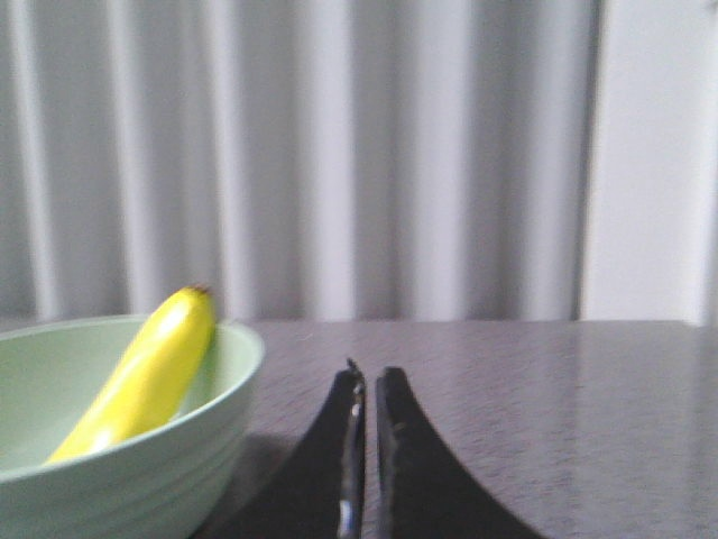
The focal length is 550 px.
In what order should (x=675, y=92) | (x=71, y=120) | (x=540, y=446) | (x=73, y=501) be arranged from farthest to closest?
(x=71, y=120), (x=675, y=92), (x=540, y=446), (x=73, y=501)

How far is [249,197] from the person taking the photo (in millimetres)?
689

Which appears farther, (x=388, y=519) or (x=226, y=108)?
(x=226, y=108)

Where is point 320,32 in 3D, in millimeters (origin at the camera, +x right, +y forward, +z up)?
(-50, 638, 261)

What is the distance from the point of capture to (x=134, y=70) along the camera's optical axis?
65.9 centimetres

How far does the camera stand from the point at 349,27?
24.33 inches

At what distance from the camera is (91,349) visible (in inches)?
14.27

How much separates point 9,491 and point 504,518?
19.0 cm

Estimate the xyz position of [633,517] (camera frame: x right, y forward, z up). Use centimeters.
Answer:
(14.4, 29.5, -13.8)

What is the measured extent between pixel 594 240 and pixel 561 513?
40.9cm

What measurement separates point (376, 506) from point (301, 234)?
62.4 centimetres

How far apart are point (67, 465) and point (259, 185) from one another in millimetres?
524

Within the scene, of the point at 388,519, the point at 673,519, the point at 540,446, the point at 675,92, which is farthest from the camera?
the point at 675,92

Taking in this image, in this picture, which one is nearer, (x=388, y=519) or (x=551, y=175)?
(x=388, y=519)

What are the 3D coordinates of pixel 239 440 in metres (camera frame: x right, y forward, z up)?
(-0.058, 0.257, -0.085)

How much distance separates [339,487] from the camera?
0.07 metres

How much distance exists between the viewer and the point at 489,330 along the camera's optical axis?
0.63m

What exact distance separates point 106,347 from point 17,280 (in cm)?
50.7

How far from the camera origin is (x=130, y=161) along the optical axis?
0.69 meters

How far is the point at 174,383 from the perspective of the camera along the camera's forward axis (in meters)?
0.32

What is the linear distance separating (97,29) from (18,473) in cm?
64.2

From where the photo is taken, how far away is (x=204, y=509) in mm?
245
